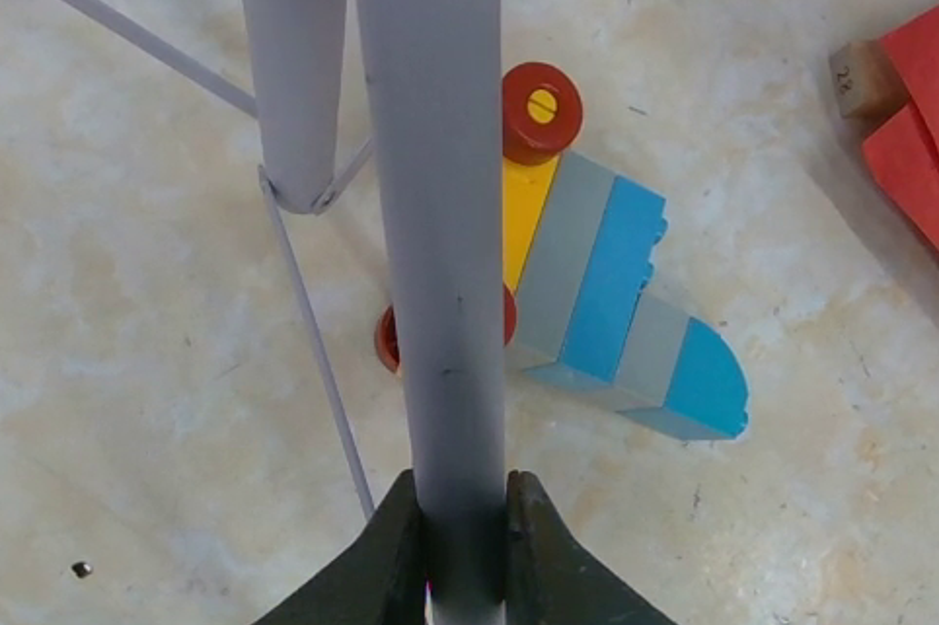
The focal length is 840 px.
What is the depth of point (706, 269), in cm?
30.8
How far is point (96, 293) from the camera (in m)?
0.27
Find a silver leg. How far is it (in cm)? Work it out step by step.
Position in the image: (302, 34)
Edges: (252, 66), (341, 66)
Span in the image = 341 - 252 = 89 px
Real span: about 1.9 cm
Depth = focal length * real span / span in the image = 840 * 1.9 / 89 = 17.9 cm
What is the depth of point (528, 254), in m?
0.25
